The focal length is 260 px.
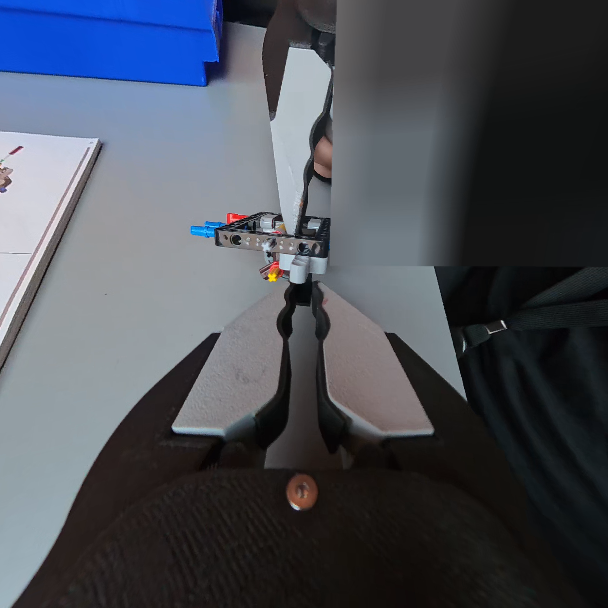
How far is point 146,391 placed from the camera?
15.2 centimetres

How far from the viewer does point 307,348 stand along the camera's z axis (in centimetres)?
17.5

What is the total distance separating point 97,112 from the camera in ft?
0.88

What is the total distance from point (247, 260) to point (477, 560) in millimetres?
192

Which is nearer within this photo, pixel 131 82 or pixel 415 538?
pixel 415 538

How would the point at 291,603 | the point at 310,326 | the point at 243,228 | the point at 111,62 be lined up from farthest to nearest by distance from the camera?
1. the point at 111,62
2. the point at 310,326
3. the point at 243,228
4. the point at 291,603

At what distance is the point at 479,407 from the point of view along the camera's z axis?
214mm

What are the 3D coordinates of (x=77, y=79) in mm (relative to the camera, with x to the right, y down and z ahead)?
(-246, -244, 292)

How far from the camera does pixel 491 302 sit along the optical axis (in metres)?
0.23

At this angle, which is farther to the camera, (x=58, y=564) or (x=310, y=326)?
(x=310, y=326)

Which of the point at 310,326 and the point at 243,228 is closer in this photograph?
the point at 243,228

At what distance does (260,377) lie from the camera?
0.08m

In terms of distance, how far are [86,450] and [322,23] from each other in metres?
0.25

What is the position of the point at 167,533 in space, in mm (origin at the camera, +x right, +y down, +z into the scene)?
(-23, 39, 44)

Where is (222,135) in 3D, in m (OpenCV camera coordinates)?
(-0.084, -0.172, 0.274)

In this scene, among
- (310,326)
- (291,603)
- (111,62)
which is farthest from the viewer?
(111,62)

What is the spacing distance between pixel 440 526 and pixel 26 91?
454mm

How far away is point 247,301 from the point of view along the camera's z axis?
18.7cm

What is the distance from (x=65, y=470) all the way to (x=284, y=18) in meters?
0.26

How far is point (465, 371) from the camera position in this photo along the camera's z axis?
0.22 m

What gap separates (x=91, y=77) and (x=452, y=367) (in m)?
0.46

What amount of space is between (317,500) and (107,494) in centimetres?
4.2

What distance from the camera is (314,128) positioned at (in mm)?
136
